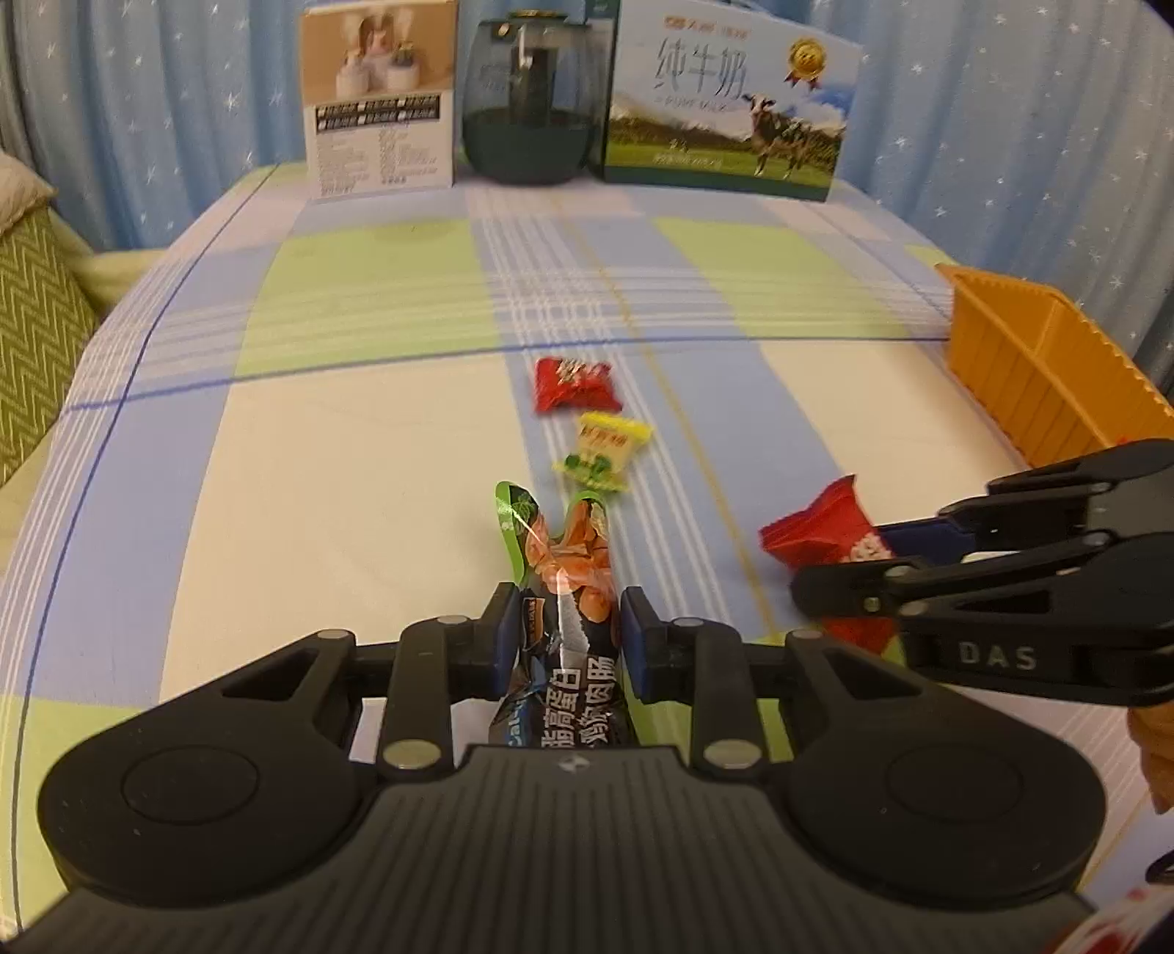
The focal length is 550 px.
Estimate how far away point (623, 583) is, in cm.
19.4
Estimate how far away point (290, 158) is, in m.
0.71
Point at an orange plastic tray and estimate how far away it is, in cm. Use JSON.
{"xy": [1045, 412], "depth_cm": 23.4}
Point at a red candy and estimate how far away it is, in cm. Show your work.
Location: (564, 382)
Endpoints: (535, 385), (611, 383)
Span in pixels = √((611 - 535)² + (385 - 383)²) = 76 px
Actual span ≈ 3.5 cm
Depth = focal length × actual span / span in pixels = 550 × 3.5 / 76 = 25.3 cm
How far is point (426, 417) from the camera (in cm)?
24.1
